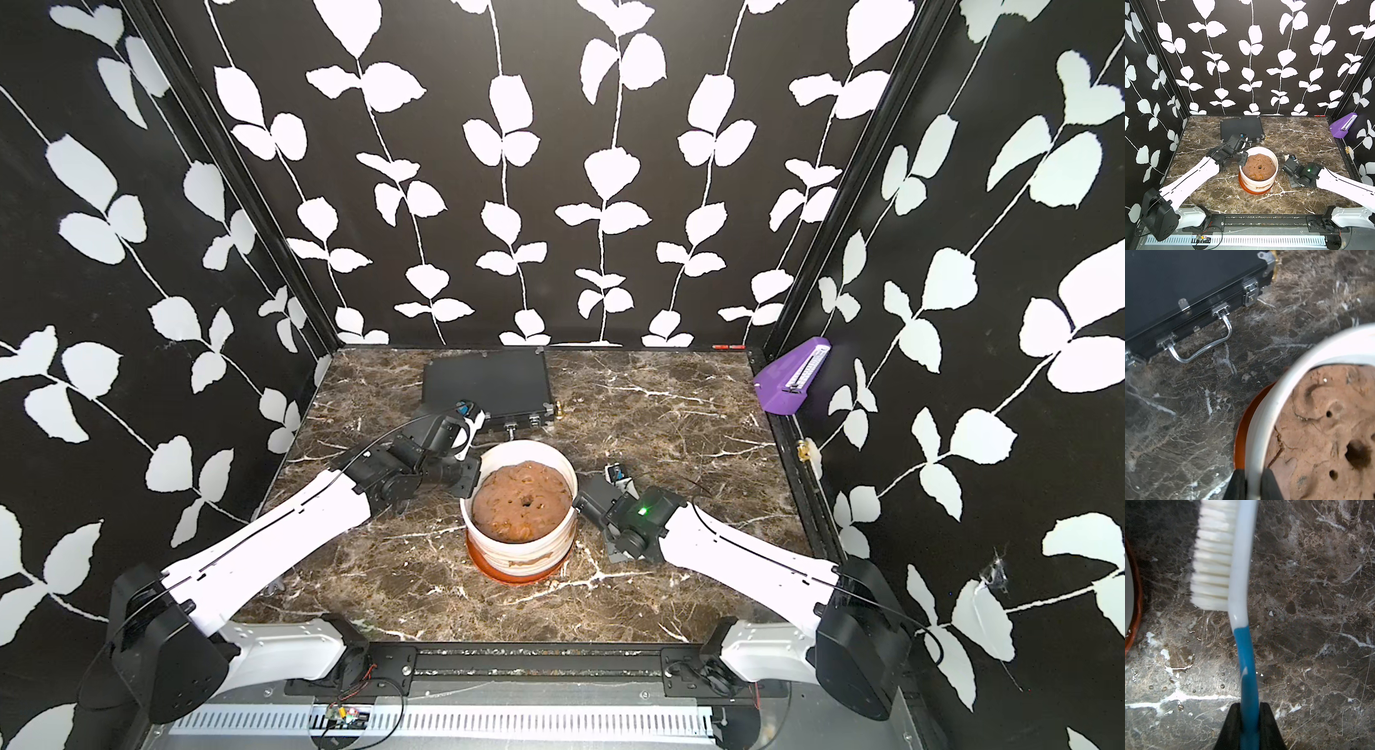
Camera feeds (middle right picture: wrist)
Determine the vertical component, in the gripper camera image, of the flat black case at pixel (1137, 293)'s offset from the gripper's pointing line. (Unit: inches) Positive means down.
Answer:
-3.6
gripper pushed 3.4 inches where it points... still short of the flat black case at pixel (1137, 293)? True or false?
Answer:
true
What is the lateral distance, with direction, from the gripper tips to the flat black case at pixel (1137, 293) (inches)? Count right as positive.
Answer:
-6.0
